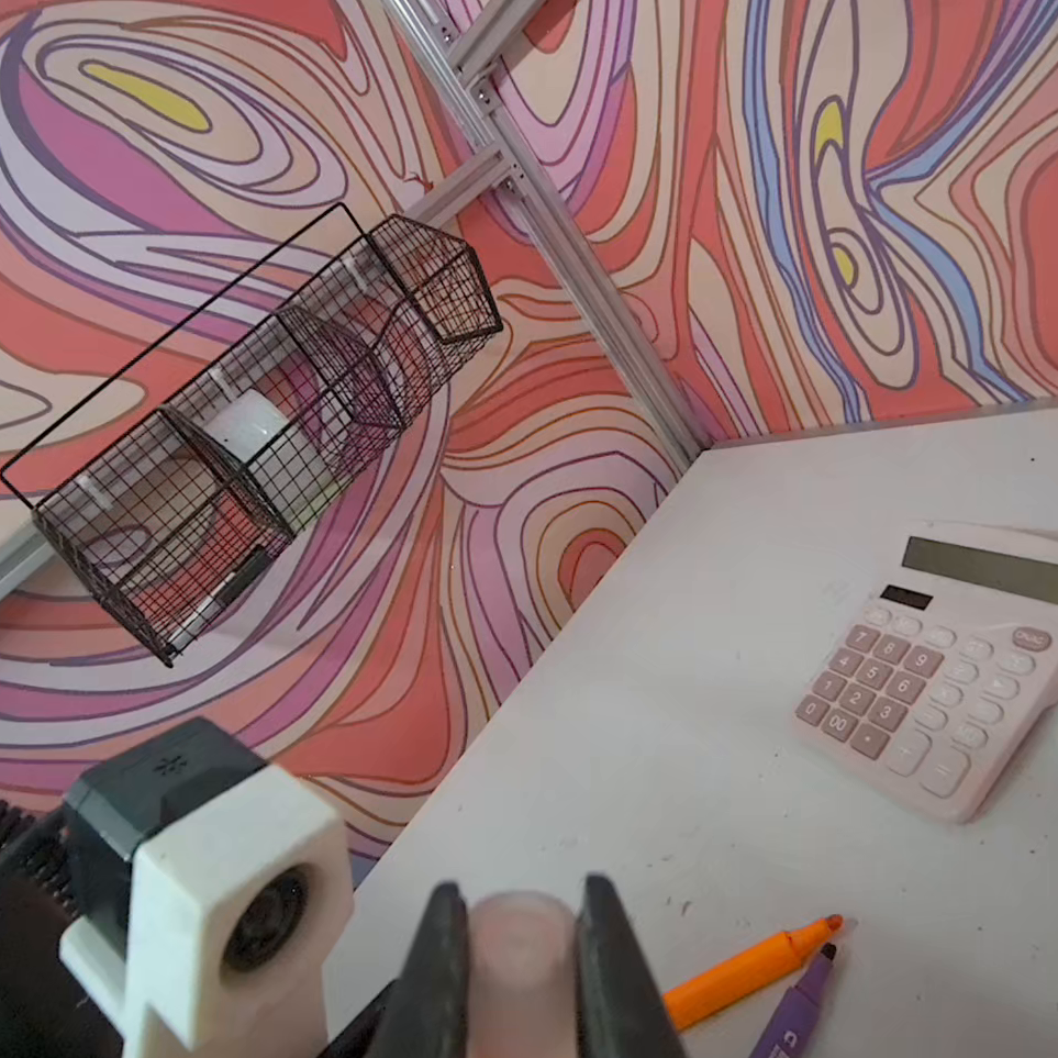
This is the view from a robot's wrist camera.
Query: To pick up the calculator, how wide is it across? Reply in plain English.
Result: It measures about 112 millimetres.
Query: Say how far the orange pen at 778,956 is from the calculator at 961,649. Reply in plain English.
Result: About 175 millimetres, straight-line.
